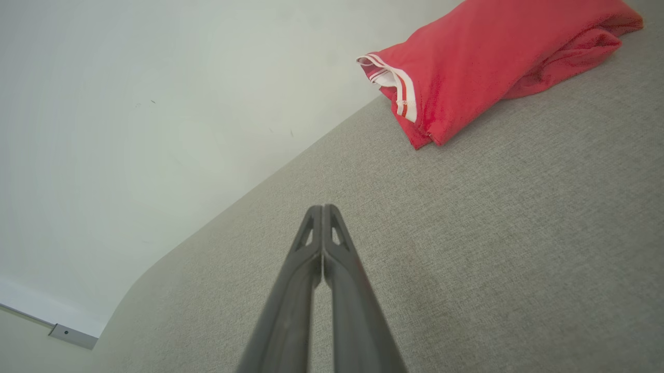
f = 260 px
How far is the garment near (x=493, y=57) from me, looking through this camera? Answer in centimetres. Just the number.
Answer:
20.4
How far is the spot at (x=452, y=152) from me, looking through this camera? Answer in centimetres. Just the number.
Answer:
21.8
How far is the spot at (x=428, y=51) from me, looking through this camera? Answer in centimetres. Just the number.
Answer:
23.3
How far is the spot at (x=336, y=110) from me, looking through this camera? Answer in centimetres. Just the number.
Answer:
58.4
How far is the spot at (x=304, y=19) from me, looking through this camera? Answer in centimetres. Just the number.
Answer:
48.5
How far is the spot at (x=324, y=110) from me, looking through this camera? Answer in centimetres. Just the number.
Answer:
58.1
